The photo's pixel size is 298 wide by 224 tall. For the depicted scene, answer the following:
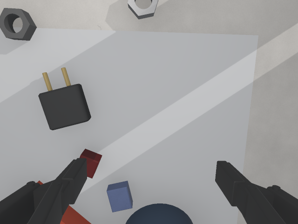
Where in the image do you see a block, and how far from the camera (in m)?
(119, 196), 0.227 m

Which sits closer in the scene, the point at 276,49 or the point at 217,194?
the point at 276,49

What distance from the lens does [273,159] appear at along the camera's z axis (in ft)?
0.80

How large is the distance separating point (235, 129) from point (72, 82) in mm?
180

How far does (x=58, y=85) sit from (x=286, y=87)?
23.9cm

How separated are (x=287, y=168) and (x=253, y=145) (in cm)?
5.0

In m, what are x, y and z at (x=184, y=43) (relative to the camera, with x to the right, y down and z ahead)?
(0.036, -0.069, 0.215)

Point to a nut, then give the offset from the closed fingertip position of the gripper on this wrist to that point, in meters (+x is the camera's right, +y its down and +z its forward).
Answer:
[142, 12], offset (-0.009, -0.139, 0.021)

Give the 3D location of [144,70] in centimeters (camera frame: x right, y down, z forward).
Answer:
(-0.5, -4.3, 21.9)

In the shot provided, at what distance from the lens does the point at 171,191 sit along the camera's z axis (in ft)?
0.80

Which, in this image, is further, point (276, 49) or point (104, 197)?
point (104, 197)

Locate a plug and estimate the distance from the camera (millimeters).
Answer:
[64, 104], 205 millimeters

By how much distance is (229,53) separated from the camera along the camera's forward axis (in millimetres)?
219

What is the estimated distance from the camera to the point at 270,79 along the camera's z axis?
0.23 meters

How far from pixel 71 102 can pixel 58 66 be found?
0.137ft

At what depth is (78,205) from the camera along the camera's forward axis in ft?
0.80

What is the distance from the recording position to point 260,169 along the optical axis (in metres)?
0.24

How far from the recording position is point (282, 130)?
236 millimetres

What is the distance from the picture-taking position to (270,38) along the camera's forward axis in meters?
0.22
